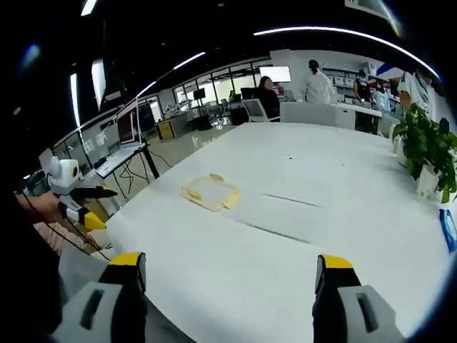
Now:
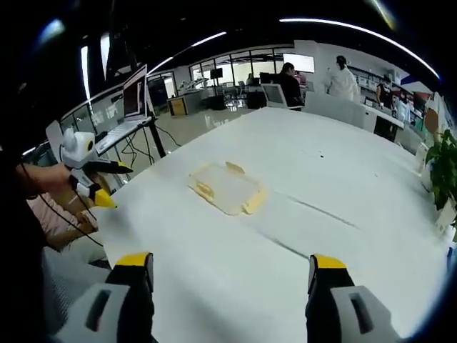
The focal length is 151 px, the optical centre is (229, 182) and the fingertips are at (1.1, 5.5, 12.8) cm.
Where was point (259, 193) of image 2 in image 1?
[235, 193]
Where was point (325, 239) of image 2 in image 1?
[292, 219]
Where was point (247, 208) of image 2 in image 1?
[227, 204]
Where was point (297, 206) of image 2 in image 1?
[266, 198]
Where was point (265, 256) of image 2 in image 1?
[243, 236]
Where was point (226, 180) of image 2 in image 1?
[210, 187]
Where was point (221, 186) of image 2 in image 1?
[206, 192]
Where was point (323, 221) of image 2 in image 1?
[290, 206]
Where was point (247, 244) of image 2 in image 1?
[228, 229]
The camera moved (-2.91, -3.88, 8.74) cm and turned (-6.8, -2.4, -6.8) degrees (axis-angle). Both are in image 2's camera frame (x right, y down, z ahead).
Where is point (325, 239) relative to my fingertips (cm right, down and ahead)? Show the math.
In image 1: (292, 219)
Lens distortion: too large to triangulate
Depth ≈ 21.0 cm
Right of the camera ≈ 16.5 cm
Down from the camera ≈ 9.7 cm
From the fingertips = (right, down, depth) − fingertips = (16.5, 9.7, 21.0) − (1.1, 5.5, 12.8) = (15.4, 4.2, 8.2) cm
Between the fingers? no
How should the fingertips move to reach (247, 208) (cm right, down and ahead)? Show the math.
In image 1: (227, 204)
Lens distortion: small
Corrected for the turn = (227, 204) rotated by (6.8, 2.4, 6.8) degrees = (232, 186)
Disparity in y = 186 − 208 = -22 px
Pixels from centre = 186 − 182 = 4 px
Depth = (focal length × move down − pixels from centre × move ahead) / disparity = (151 × (-3.88) − 4 × 8.74) / (-22) = (-585.88 − 34.96) / (-22) = -620.84 / (-22) = 28.2 cm
Right of the camera = (x − centre x) × depth / focal length = (247 − 229) × 28.2 / 151 = 3.4 cm
Down from the camera = (y − centre y) × depth / focal length = (208 − 182) × 28.2 / 151 = 4.9 cm
From the fingertips = (right, down, depth) − fingertips = (3.4, 4.9, 28.2) − (1.1, 5.5, 12.8) = (2.3, -0.6, 15.4) cm
Between the fingers? no
